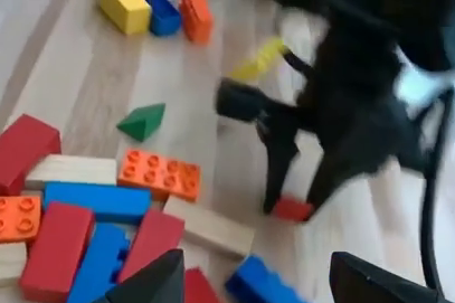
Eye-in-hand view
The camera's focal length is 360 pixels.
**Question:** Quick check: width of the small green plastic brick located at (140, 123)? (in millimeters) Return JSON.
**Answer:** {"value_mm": 26}

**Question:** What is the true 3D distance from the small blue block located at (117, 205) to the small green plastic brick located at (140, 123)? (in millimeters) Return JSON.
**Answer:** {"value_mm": 82}

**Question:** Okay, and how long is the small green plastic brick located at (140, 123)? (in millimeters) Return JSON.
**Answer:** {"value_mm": 40}

